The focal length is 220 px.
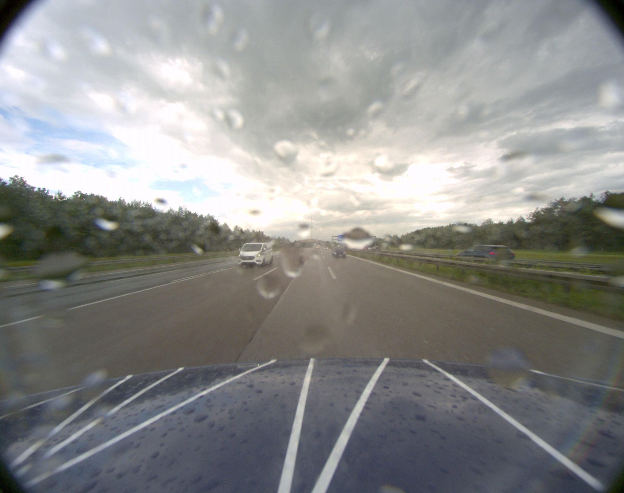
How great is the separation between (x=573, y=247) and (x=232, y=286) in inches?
2497

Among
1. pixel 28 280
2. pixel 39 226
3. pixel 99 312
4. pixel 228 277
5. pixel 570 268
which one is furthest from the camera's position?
pixel 39 226

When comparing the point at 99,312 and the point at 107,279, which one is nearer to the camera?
the point at 99,312

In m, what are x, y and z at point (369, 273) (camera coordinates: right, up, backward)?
(3.10, -1.37, -12.10)

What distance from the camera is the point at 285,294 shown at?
25.9 ft

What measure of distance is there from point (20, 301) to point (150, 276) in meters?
6.05

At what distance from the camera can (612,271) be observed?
7.11 m

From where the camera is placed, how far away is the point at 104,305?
6832 mm

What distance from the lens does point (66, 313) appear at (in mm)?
6094

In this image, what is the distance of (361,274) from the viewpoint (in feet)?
38.1

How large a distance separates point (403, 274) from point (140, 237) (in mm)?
37962

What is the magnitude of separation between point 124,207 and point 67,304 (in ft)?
149

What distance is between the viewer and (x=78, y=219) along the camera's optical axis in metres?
24.2

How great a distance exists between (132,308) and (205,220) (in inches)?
2031

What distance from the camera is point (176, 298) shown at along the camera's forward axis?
753cm

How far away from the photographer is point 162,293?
332 inches

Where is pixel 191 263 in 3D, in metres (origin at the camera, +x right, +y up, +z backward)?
(-13.72, -1.65, -24.65)

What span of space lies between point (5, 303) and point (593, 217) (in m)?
71.4

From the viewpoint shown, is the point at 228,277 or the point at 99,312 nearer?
the point at 99,312

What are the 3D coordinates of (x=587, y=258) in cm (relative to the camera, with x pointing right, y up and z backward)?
(3960, -134, -3166)

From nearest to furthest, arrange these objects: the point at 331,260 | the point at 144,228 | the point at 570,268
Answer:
the point at 570,268 < the point at 331,260 < the point at 144,228

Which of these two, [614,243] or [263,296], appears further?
[614,243]

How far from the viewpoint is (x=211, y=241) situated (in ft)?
174
